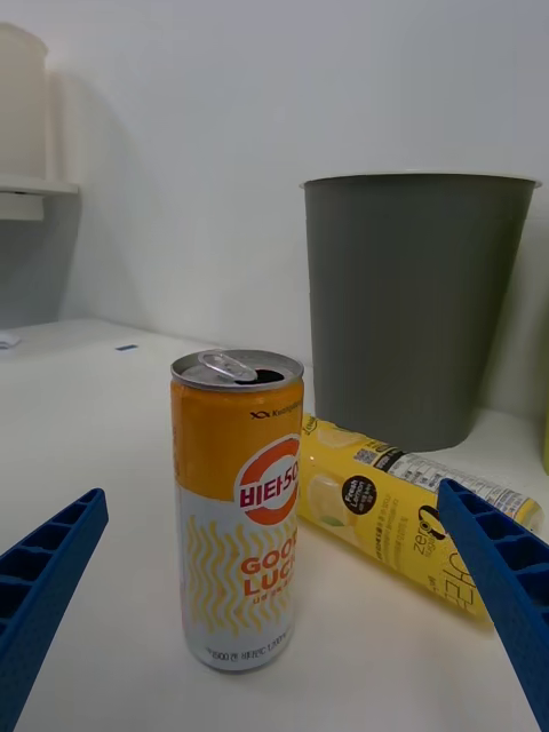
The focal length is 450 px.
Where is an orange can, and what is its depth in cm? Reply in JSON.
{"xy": [235, 432], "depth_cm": 15.5}
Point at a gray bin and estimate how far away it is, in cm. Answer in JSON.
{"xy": [406, 299], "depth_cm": 35.0}
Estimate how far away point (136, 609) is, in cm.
22.7
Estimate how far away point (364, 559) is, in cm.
26.5
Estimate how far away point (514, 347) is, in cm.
47.2
